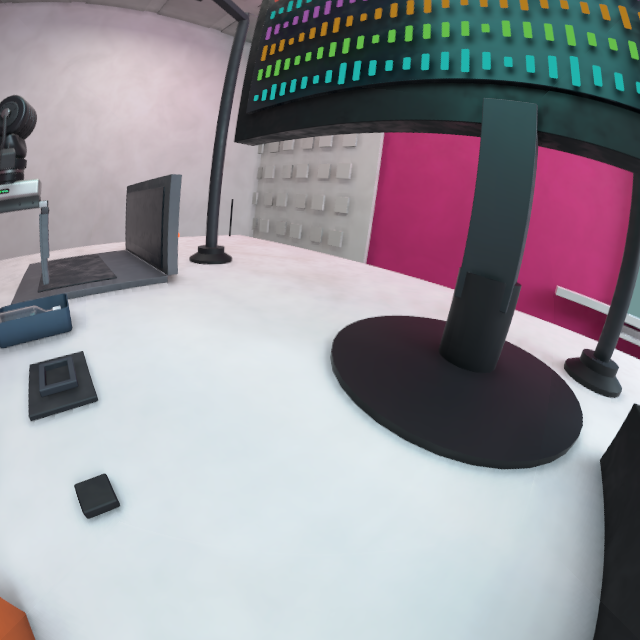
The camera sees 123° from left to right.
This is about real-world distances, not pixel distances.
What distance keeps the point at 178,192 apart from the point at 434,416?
28.57 inches

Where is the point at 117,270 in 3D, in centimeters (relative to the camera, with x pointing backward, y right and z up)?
(-70.7, -57.8, 14.1)

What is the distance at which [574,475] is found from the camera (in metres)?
0.22

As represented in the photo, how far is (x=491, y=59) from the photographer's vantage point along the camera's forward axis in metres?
0.26

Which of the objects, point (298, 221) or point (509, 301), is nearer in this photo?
point (509, 301)

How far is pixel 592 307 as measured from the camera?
126.6 centimetres

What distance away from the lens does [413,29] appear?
30.8 centimetres

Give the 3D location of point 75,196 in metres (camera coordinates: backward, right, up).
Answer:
(-1.736, -2.034, 1.028)

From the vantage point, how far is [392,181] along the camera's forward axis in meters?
2.18

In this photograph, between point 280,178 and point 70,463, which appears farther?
point 280,178

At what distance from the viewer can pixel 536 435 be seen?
0.27 m

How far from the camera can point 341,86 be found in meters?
0.43

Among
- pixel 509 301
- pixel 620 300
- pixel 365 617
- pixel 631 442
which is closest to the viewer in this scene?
pixel 365 617

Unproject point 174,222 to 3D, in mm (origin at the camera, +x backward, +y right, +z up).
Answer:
(-663, -367, 246)

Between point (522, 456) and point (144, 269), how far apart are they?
919mm

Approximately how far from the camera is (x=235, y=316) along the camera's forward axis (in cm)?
54.6

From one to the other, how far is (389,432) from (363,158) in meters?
2.42

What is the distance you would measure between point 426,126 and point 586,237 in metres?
1.81

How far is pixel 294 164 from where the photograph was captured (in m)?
2.71

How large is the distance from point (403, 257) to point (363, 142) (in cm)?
103.5

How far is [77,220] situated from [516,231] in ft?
9.33

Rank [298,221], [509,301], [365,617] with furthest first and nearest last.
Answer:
[298,221]
[509,301]
[365,617]

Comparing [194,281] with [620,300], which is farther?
[194,281]
